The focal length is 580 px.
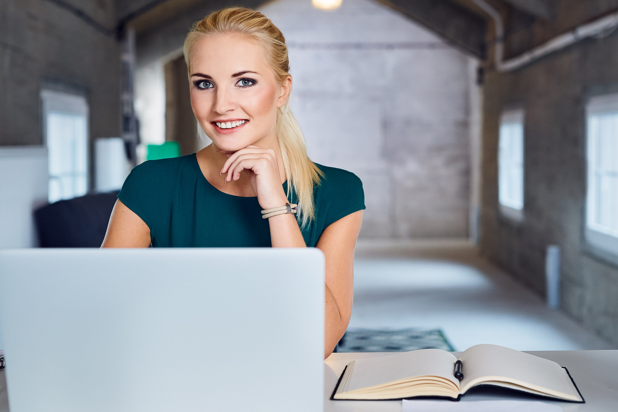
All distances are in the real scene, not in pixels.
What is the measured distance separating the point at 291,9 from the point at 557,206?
5.64 m

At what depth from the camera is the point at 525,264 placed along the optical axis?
602cm

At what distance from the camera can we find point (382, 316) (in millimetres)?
4812

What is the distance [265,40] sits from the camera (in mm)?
1304

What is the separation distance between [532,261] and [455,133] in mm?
3888

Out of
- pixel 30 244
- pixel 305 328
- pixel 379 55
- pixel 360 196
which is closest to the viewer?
pixel 305 328

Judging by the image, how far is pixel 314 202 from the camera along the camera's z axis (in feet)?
4.80

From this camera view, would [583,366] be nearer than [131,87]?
Yes

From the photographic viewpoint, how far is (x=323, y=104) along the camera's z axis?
30.3ft

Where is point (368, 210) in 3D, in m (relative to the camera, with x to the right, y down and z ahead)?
(0.94, 0.06, 9.25)

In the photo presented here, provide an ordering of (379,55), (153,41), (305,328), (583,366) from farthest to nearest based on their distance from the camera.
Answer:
1. (379,55)
2. (153,41)
3. (583,366)
4. (305,328)

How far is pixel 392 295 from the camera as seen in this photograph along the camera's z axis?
18.2 feet

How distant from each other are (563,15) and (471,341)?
2.83 m

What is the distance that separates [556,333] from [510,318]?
455 mm

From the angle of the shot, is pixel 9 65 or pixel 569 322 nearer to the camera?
pixel 9 65

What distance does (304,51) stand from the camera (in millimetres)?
9164

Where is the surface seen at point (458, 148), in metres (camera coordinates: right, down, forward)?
(2.38, -0.92, 9.30)

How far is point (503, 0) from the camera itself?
6301 millimetres

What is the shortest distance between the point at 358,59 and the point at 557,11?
4.48 meters

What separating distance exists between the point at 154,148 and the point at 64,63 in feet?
5.96

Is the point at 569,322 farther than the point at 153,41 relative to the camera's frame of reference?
No

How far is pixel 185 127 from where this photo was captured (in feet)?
28.3

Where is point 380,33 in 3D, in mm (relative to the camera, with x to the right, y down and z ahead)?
(1122, -2716, 9219)
